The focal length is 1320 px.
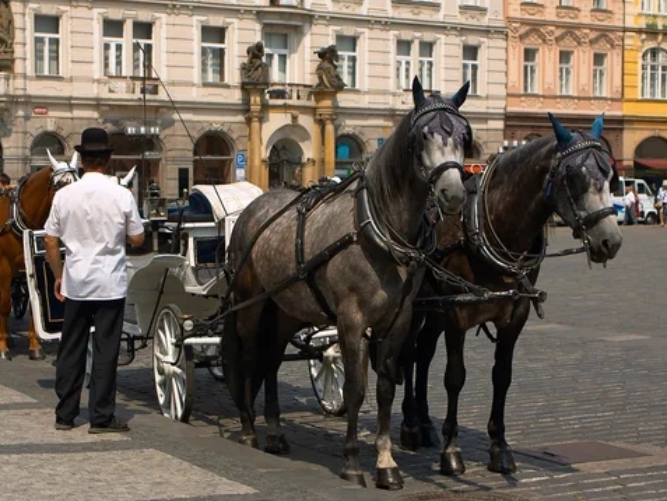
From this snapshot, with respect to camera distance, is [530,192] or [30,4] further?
[30,4]

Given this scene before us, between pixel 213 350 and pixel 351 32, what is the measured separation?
40155 mm

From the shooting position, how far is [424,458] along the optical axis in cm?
873

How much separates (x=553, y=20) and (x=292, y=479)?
5038 cm

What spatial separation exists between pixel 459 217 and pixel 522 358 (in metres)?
5.34

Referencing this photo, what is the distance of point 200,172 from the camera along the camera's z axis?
148ft

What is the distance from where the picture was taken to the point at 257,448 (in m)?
9.00

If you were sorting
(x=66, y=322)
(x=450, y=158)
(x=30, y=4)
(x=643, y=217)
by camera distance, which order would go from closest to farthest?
1. (x=450, y=158)
2. (x=66, y=322)
3. (x=30, y=4)
4. (x=643, y=217)

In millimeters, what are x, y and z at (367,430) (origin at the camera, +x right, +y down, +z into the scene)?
(247, 1320, 9683)

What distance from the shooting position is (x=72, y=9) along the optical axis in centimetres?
4377

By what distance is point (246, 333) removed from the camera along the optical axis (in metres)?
9.21

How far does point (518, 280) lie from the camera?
8081mm

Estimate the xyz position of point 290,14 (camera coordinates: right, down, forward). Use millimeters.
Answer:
(-1572, -8546, 47851)

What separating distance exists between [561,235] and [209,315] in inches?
1205

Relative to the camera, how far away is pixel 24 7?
140ft

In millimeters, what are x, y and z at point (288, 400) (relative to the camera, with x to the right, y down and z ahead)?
(-380, 1276, 11190)

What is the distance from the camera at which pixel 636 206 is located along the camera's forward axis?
2089 inches

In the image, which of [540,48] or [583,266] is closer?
[583,266]

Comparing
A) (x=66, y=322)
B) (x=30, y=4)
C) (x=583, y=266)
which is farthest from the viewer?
(x=30, y=4)

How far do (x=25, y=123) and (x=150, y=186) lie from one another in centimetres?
488

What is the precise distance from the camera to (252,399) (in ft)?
30.5

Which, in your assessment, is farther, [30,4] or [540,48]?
[540,48]

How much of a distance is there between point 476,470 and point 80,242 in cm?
301
